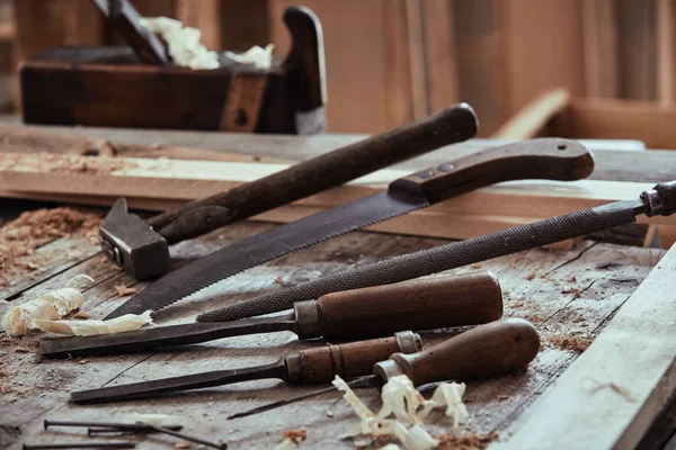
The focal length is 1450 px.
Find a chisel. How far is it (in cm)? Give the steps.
Position in the image: (323, 318)
Edges: (39, 352), (499, 295)
Size in the image = sqrt((499 - 39)^2 + (352 - 295)^2) = 464 px
True size ≈ 27.8 cm
Depth = focal length * true size / size in the image = 1450 * 27.8 / 464 = 86.9 cm
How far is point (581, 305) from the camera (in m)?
0.93
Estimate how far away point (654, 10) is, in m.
2.19
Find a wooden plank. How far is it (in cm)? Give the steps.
Position in the image: (534, 116)
Edges: (497, 138), (569, 92)
Size in the image = sqrt((569 - 497)^2 + (138 - 92)^2) = 85 px
True size ≈ 9.9 cm
Depth = focal length * true size / size in the image = 1450 * 9.9 / 85 = 168.9 cm
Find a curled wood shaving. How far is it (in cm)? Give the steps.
Position in the image: (96, 325)
Edges: (37, 327), (151, 321)
Size in the image = sqrt((151 - 37)^2 + (327 - 321)^2) = 114 px
True size ≈ 7.1 cm
Depth = focal length * true size / size in the image = 1450 * 7.1 / 114 = 90.3 cm
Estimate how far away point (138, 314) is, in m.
0.93
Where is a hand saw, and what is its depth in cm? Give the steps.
Position in the image: (373, 213)
Edges: (106, 317), (576, 142)
Size in the image = sqrt((576 - 106)^2 + (317 - 142)^2) = 502 px
True size ≈ 36.2 cm
Depth = focal length * true size / size in the image = 1450 * 36.2 / 502 = 104.6 cm
